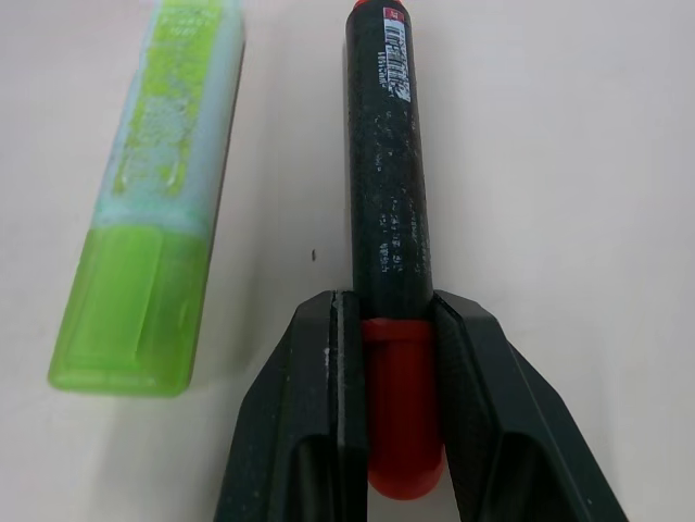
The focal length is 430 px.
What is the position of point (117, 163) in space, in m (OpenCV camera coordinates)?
(-0.051, -0.022, 0.098)

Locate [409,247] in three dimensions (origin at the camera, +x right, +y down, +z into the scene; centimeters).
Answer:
(1.4, -0.3, 8.8)

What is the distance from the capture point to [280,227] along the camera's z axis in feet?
0.365

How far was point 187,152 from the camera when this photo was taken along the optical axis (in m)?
0.101

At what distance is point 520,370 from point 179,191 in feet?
0.258

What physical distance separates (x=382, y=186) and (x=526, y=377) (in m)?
0.047

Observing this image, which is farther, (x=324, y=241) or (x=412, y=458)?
(x=324, y=241)

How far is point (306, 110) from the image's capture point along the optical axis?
0.409 feet

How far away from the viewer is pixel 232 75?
0.392 feet

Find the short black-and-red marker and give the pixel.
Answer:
(388,208)

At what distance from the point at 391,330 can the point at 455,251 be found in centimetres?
3.9

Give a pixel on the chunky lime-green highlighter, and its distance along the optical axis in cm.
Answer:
[164, 208], 9.4 cm

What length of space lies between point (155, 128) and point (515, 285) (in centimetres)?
9.6

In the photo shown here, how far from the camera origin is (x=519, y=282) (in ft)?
0.358

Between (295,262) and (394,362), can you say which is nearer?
(394,362)

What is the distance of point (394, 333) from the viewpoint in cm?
8.1

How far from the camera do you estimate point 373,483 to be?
0.079m

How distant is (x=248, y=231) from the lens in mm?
111
